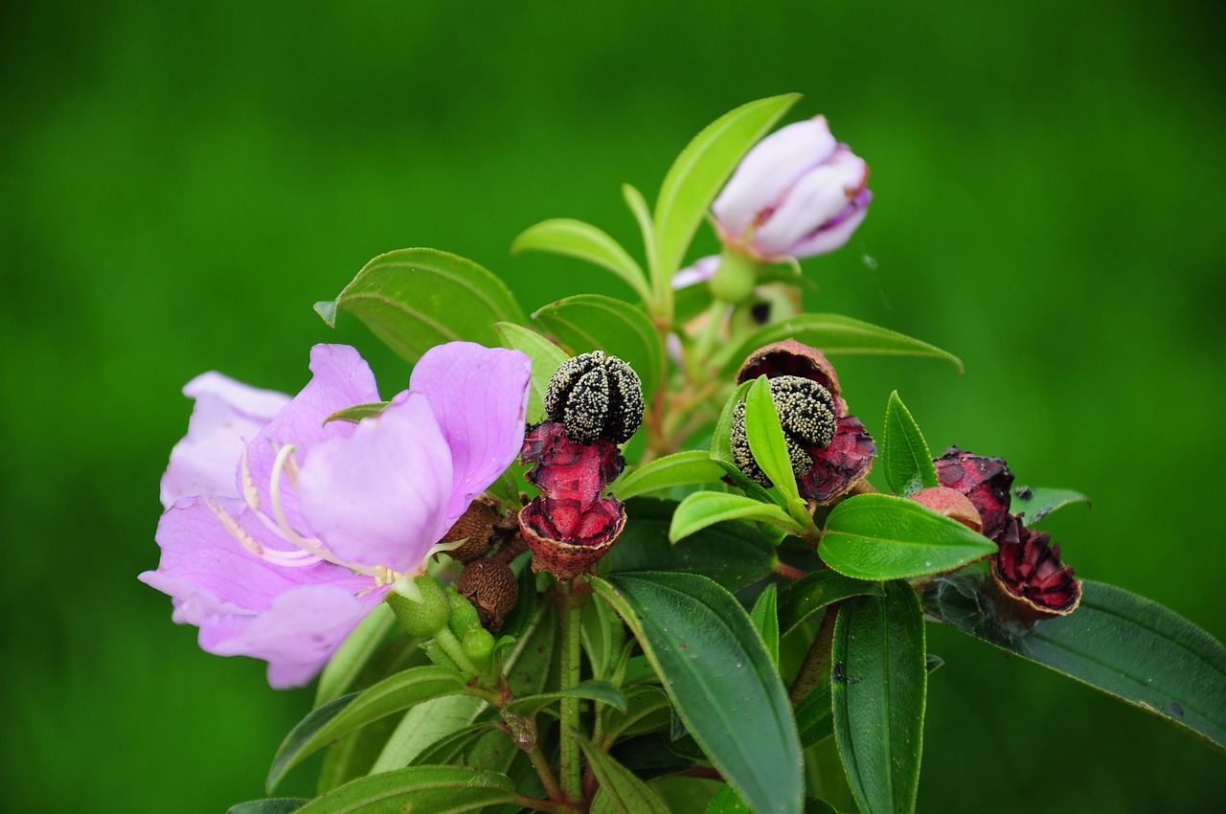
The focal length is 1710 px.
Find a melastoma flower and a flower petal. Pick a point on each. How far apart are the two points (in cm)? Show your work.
Melastoma flower: at (328, 497), depth: about 18.6 cm
Flower petal: at (310, 418), depth: about 20.6 cm
Gap across the image: about 1.0 cm
Depth gap = 20.6 - 18.6 = 2.0 cm
Distance = sqrt(gap across the image^2 + depth gap^2) = sqrt(1.0^2 + 2.0^2) = 2.2 cm
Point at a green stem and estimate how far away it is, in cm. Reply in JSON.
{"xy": [568, 683], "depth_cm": 21.2}
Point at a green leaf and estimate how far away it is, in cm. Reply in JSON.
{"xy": [832, 338], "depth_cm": 26.2}
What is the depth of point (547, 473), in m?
0.201
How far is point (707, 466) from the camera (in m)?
0.212
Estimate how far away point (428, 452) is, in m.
0.190
